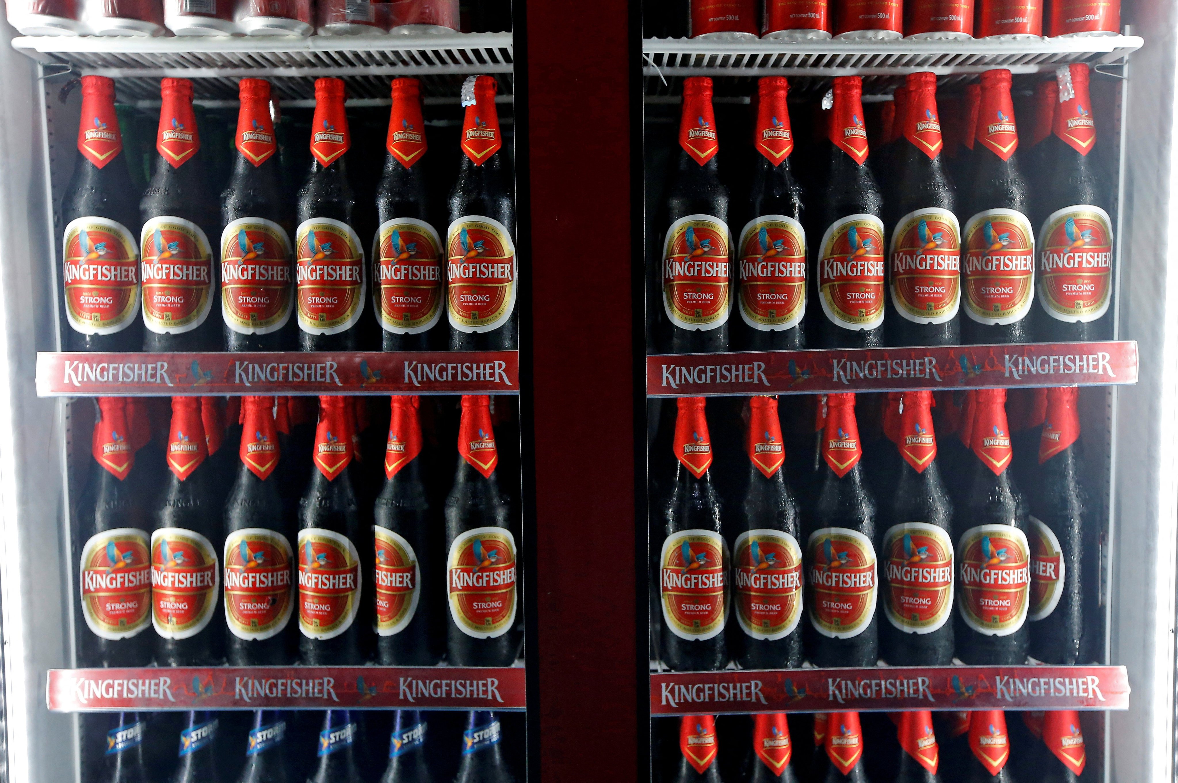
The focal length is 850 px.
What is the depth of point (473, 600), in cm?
85.2
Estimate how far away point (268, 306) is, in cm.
85.4
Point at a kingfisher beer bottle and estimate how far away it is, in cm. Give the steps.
Pixel: (695, 237)
Endpoints: (693, 353), (698, 77)
Apparent span = sqrt((698 - 693)^2 + (353 - 77)^2) = 276 px
Actual span: about 27.4 cm
Depth = focal length * actual span / apparent span = 850 * 27.4 / 276 = 84.4 cm
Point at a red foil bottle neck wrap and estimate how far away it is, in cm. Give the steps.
Pixel: (98, 122)
Endpoints: (95, 77), (100, 167)
Apparent span = sqrt((100 - 95)^2 + (167 - 77)^2) = 90 px
Actual span: about 9.2 cm
Depth = focal length * actual span / apparent span = 850 * 9.2 / 90 = 86.9 cm
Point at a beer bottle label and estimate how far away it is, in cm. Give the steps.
Pixel: (100, 275)
Endpoints: (95, 217), (105, 334)
Apparent span = sqrt((105 - 95)^2 + (334 - 217)^2) = 117 px
Actual span: about 11.7 cm
Depth = focal length * actual span / apparent span = 850 * 11.7 / 117 = 85.0 cm
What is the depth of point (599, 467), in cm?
79.8
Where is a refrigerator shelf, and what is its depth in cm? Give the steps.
Pixel: (895, 365)
Endpoints: (648, 373), (1134, 365)
Apparent span = sqrt((1134 - 648)^2 + (373 - 365)^2) = 486 px
Actual span: about 45.7 cm
Depth = focal length * actual span / apparent span = 850 * 45.7 / 486 = 79.9 cm
